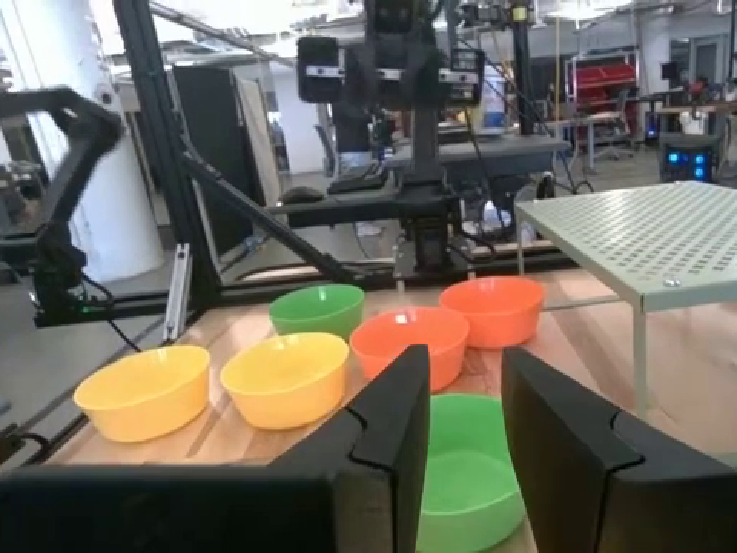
Find the depth of the green bowl at (x=465, y=460).
=> About 0.361 m from the camera.
How far does the camera sit from the spot at pixel (x=8, y=463)?
=> Its depth is about 0.454 m.
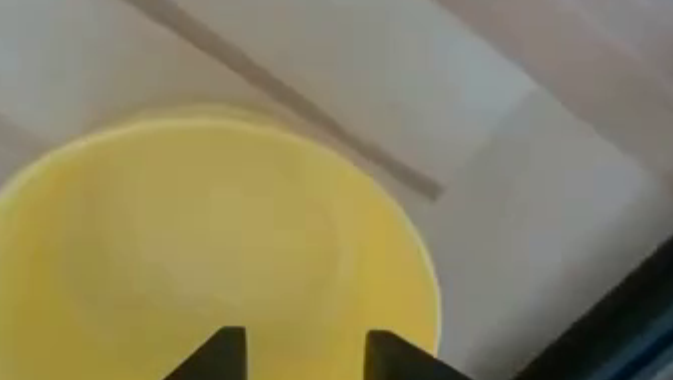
Find the depth of the spot at pixel (x=182, y=133).
=> About 0.145 m from the camera.
How far does the camera sit from the loose yellow mini bowl at (x=194, y=323)?
=> Its depth is about 0.194 m.
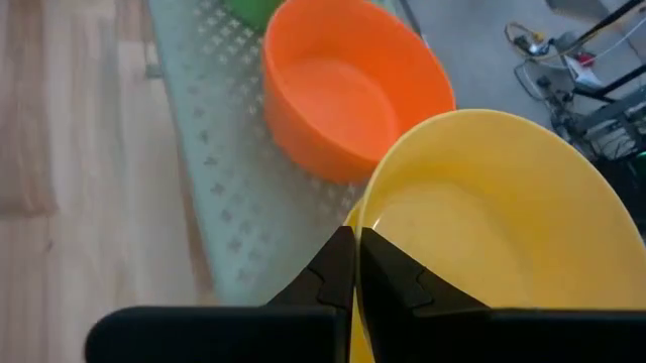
Find the depth of the carried yellow bowl at (x=496, y=218).
=> About 0.157 m from the camera.
How far does the camera sit from the spot at pixel (x=482, y=185)?
=> Its depth is about 0.155 m.
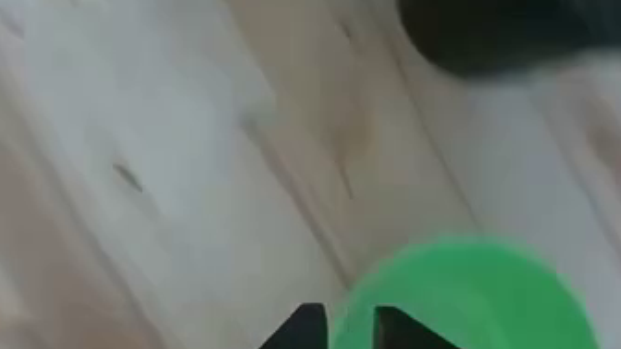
Find the depth of the spot at pixel (x=579, y=178).
=> About 0.301 m from the camera.
How far does the camera sit from the green bowl at (x=523, y=325)?
=> Its depth is about 0.248 m.
